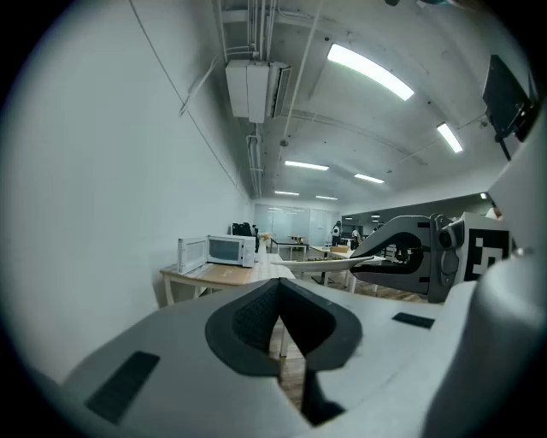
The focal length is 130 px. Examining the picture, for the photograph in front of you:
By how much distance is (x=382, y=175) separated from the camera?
4093 millimetres

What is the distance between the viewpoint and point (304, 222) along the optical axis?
5.515m

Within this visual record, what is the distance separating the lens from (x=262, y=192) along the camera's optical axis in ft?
18.639

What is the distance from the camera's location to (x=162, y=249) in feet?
2.817

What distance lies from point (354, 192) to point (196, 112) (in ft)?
21.630

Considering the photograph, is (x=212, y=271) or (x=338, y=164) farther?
(x=338, y=164)

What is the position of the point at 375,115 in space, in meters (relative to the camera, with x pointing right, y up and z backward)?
(1.892, 1.921, -1.670)

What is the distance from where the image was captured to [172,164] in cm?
89.7

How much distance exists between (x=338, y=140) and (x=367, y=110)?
131.5 centimetres

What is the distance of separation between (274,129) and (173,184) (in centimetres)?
284.4

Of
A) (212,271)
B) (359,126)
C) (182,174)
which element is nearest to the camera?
(212,271)

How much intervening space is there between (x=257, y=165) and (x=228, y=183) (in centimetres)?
101.7

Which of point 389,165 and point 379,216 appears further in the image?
point 379,216

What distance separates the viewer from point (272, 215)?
5.553 meters

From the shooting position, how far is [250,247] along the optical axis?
1084mm

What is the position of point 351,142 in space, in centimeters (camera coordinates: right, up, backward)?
(206.4, 203.5, -288.7)

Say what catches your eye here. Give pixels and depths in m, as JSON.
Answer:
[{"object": "microwave", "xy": [221, 250], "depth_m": 1.108}]

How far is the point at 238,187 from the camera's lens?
3.405m
